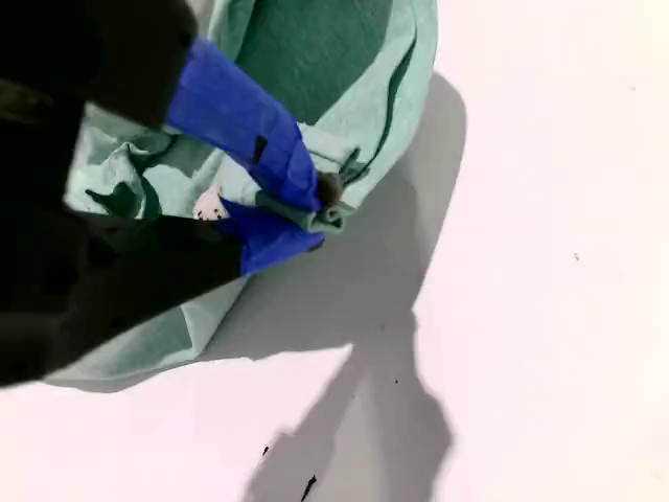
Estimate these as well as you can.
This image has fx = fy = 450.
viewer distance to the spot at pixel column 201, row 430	14.2 centimeters
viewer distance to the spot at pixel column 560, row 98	12.3 centimeters
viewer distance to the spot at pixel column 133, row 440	15.3 centimeters
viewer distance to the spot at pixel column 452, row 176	13.0 centimeters
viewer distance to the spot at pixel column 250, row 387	13.8 centimeters
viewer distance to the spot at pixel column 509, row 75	13.2 centimeters
